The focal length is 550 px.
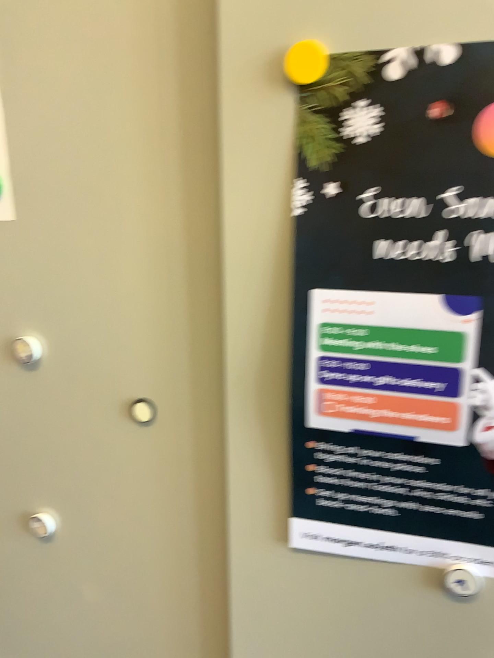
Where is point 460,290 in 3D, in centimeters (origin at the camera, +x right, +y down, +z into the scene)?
(16, -2, 41)

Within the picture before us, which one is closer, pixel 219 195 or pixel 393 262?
pixel 393 262

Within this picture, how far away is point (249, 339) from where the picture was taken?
50 cm

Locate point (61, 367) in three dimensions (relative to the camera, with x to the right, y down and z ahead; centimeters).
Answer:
(-20, 5, 58)

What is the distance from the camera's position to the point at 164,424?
566 millimetres

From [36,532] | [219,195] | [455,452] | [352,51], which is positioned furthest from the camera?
[36,532]

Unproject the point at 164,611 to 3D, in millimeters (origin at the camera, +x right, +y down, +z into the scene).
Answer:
(-91, 326, 620)

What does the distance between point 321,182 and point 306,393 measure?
0.18m

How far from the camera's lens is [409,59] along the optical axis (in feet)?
1.28

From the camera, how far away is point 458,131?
0.39 m

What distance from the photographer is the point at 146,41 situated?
47 centimetres

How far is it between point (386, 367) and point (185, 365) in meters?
0.19

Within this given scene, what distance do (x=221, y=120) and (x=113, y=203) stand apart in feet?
0.44

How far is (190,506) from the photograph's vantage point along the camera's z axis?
22.4 inches

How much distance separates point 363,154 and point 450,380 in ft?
0.61

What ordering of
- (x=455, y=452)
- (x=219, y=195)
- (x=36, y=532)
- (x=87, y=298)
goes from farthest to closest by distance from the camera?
(x=36, y=532), (x=87, y=298), (x=219, y=195), (x=455, y=452)

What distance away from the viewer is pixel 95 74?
19.4 inches

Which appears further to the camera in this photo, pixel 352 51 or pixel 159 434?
pixel 159 434

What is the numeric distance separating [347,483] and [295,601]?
145 millimetres

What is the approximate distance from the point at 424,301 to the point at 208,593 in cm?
40

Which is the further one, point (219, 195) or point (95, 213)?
point (95, 213)

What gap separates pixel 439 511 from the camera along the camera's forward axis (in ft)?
1.53

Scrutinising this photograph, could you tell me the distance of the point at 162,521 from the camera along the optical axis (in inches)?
23.6
